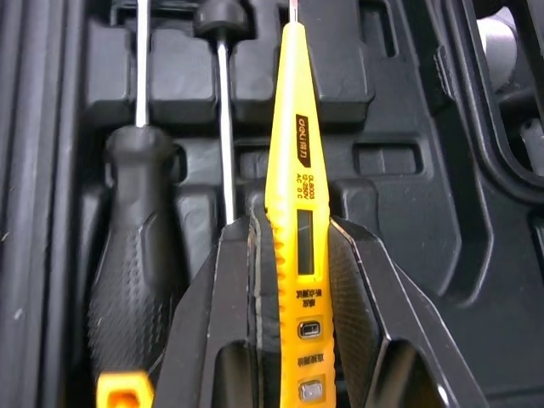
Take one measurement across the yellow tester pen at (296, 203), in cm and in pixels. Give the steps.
Physical size ≈ 1.9 cm
Edges: (265, 206), (328, 202)
Apparent size = sqrt((328 - 265)^2 + (206 - 202)^2) = 63 px
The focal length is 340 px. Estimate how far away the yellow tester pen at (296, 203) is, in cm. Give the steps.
Depth = focal length * physical size / apparent size = 340 * 1.9 / 63 = 10.3 cm
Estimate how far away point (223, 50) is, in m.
0.122
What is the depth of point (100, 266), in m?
0.099
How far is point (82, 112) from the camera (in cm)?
10.6
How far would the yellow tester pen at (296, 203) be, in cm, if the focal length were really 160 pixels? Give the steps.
Depth = focal length * physical size / apparent size = 160 * 1.9 / 63 = 4.8 cm
